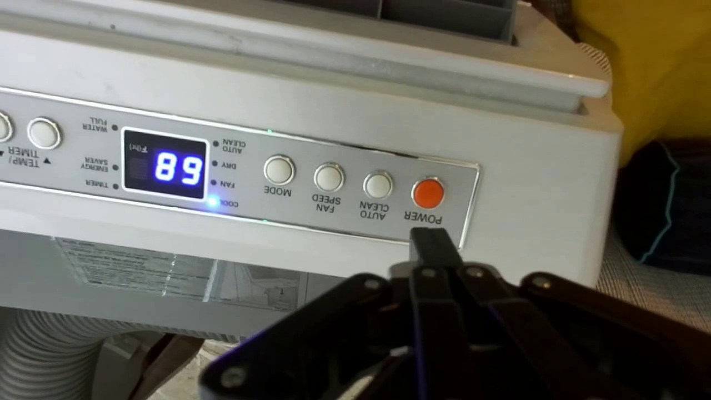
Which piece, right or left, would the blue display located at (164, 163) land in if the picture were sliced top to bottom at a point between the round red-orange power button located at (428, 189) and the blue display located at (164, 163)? left
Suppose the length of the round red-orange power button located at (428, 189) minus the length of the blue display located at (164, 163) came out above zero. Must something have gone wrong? yes
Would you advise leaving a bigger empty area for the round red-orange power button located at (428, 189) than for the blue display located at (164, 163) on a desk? no
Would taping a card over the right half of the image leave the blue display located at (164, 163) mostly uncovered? yes
